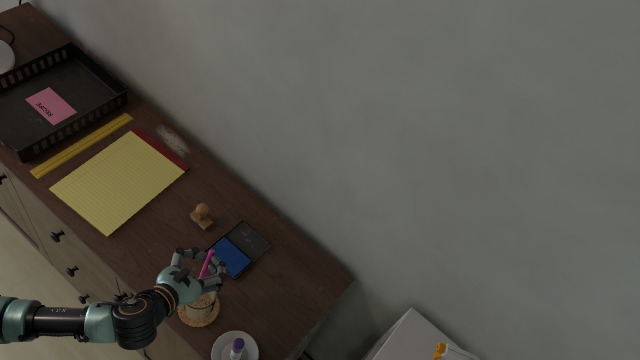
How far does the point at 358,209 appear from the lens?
47.49 inches

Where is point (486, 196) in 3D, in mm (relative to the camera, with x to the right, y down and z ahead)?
(303, 30, 930)

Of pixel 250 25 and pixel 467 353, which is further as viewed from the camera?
pixel 250 25

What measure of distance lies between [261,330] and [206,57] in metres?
0.678

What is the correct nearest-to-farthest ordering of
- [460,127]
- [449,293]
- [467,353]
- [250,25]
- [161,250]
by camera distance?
1. [460,127]
2. [467,353]
3. [250,25]
4. [449,293]
5. [161,250]

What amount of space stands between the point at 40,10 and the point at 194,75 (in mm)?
770

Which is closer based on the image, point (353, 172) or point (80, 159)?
point (353, 172)

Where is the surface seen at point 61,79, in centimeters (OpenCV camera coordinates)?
(-77.7, -30.2, 153.4)

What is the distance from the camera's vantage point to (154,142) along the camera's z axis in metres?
1.475

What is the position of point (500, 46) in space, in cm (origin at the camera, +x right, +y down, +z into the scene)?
(26.4, -19.5, 74.5)

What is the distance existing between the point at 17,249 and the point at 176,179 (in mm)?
1034

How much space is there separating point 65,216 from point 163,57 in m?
0.485

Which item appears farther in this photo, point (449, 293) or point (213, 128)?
point (213, 128)

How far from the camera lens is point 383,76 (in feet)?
3.018

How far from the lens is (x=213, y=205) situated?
1.411 meters

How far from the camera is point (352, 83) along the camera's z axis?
97.9 cm

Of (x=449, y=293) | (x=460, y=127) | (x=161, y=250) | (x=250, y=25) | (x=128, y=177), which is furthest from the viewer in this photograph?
(x=128, y=177)

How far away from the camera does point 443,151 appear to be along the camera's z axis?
3.060ft

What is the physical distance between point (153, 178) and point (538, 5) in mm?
1071

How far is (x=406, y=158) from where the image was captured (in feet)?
3.295

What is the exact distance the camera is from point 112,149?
1432 mm

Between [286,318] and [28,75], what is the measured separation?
3.398 ft

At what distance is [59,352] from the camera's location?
1850mm
